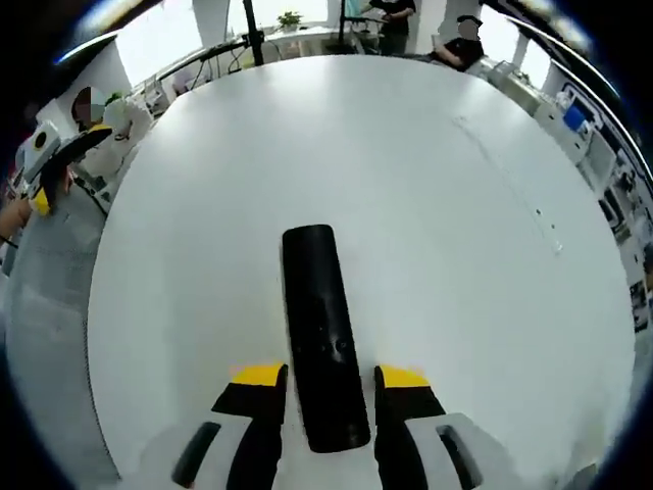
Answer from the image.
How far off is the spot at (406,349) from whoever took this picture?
around 129 mm
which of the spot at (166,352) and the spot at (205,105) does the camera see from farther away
the spot at (205,105)
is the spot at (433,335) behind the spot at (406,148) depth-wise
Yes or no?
no
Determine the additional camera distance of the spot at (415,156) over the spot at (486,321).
around 72 mm
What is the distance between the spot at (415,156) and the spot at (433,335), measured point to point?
around 184 mm
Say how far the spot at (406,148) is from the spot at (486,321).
around 195 mm
